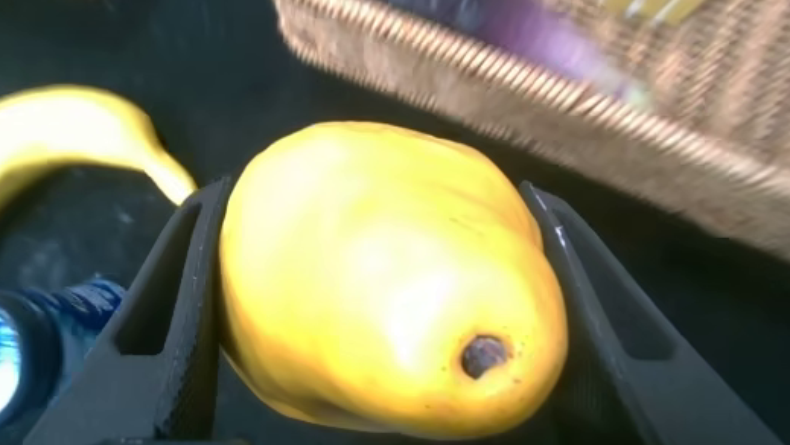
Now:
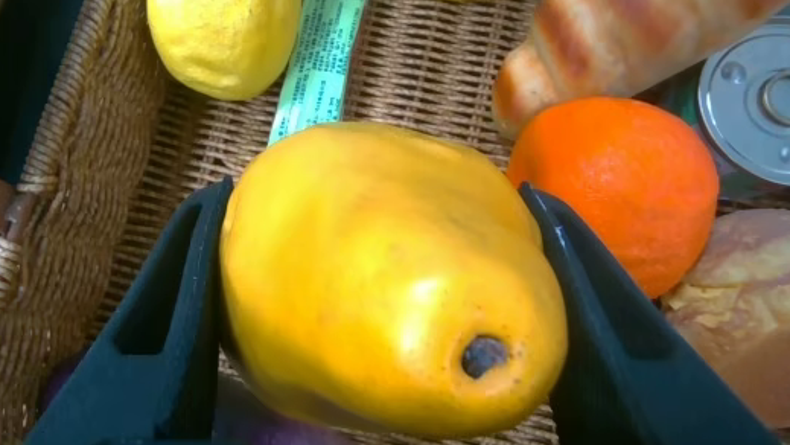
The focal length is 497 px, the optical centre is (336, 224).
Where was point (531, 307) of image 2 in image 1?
on the gripper
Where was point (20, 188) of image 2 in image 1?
out of view
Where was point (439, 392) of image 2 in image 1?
moved
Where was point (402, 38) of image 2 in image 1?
out of view
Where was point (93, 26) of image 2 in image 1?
out of view
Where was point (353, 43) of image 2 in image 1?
out of view
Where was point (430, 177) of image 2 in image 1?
moved
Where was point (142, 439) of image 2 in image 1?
on the gripper
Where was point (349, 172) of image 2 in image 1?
moved
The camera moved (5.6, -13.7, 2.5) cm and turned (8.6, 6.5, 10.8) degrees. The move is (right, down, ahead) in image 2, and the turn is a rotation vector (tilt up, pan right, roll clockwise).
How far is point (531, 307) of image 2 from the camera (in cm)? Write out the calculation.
Match in image 1: it moves with the camera, so can't triangulate
Estimated depth ~ 7.2 cm
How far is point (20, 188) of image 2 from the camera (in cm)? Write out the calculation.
Match in image 1: out of view, so can't triangulate
Estimated depth ~ 16.4 cm
